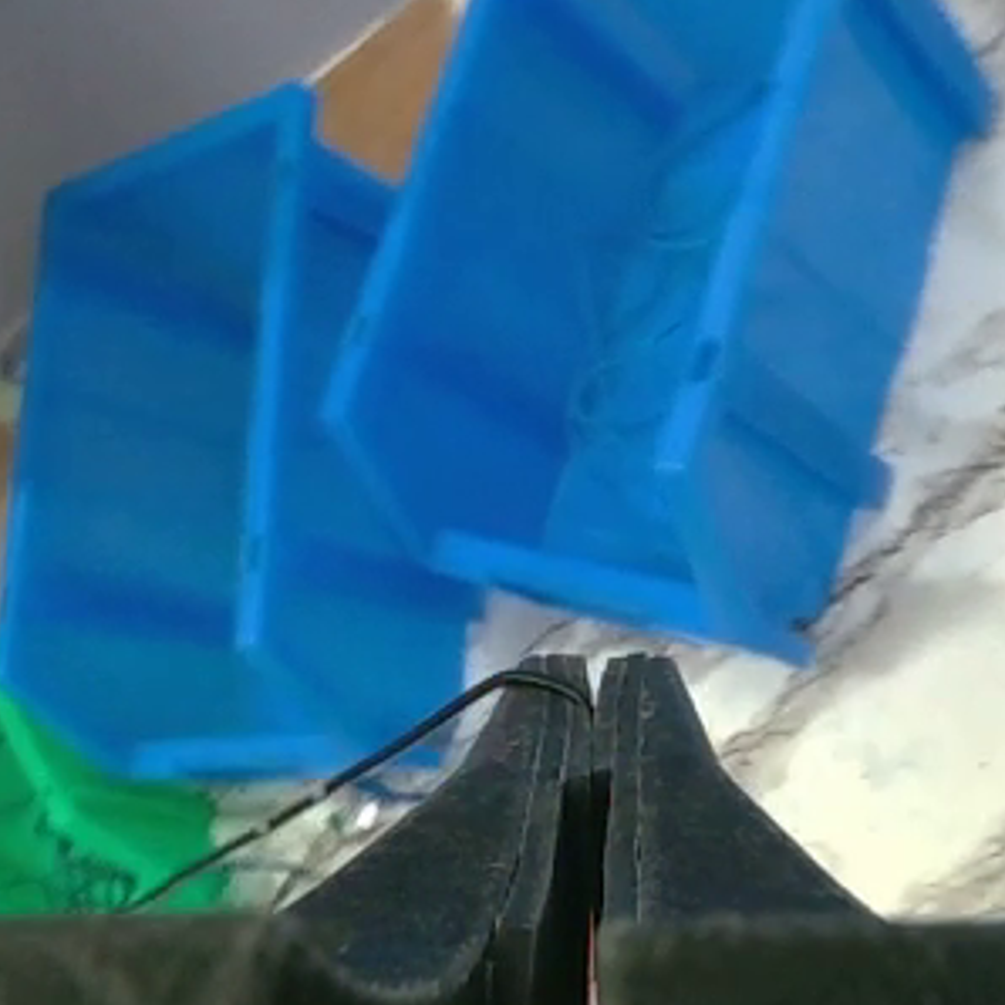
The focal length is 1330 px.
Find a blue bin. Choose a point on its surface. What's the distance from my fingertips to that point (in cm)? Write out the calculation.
Where the fingertips would meet: pixel (609, 692), depth: about 14.9 cm
Blue bin: pixel (612, 376), depth: about 51.2 cm
Forward = object depth - fingertip depth = 51.2 - 14.9 = 36.3 cm
Right of the fingertips: about -1.4 cm
Down from the fingertips: about -7.4 cm
Total distance = sqrt(forward^2 + right^2 + down^2) = sqrt(36.3^2 + (-1.4)^2 + (-7.4)^2) = 37.1 cm
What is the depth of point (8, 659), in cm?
49.3
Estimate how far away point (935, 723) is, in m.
0.403
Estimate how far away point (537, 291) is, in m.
0.490
